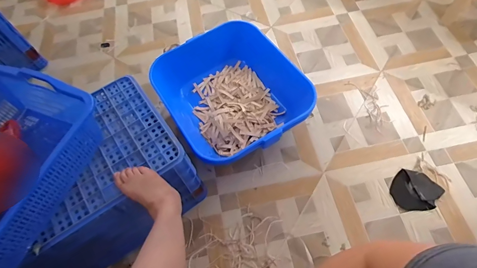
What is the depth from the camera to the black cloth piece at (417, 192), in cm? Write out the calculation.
Opposite edges: (392, 180), (436, 206)
True size parallel to the image plane ≈ 18.8 cm
Size in pixels = √((436 − 392)² + (206 − 180)²) = 51 px
Focal length ≈ 290 px
Depth = focal length × true size / size in pixels = 290 × 18.8 / 51 = 106.9 cm
